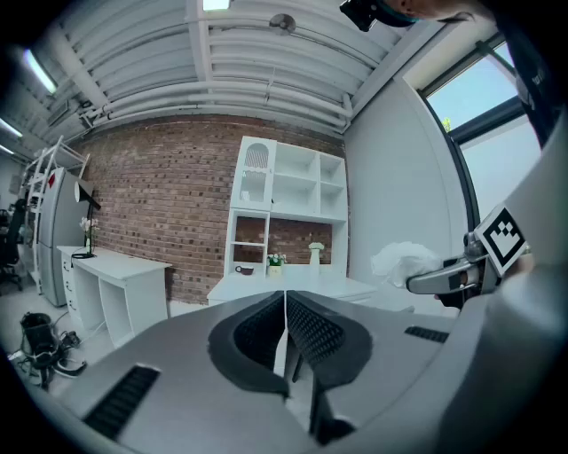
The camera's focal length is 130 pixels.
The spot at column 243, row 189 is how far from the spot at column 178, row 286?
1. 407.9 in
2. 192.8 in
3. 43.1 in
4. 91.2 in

3

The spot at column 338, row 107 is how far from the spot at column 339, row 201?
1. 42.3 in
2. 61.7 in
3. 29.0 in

1

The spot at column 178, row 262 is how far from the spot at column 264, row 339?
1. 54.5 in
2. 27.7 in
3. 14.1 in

1

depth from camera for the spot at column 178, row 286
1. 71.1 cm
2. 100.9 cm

2

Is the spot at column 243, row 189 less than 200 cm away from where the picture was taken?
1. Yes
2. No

1

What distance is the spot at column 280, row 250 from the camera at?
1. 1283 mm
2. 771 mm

1

